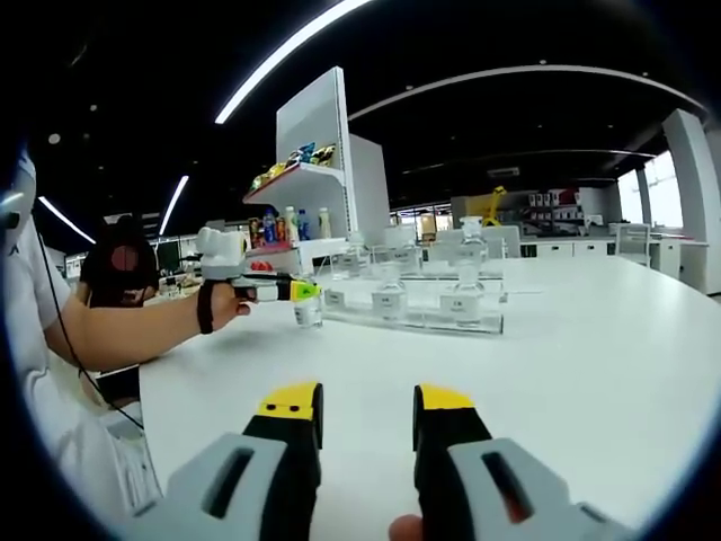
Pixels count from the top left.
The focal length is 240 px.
Input: Compute the norm of the vector from the spot at pixel column 501, row 169 to the spot at pixel column 515, row 348. Measure in metres. Number only.
Output: 5.60
Input: From where this photo was taken, how far away is the spot at pixel column 305, row 268 (metres)? Number only.
Output: 1.03
Input: Relative to the camera, is the spot at pixel column 215, row 328 farther off than the spot at pixel column 265, row 98?
Output: No
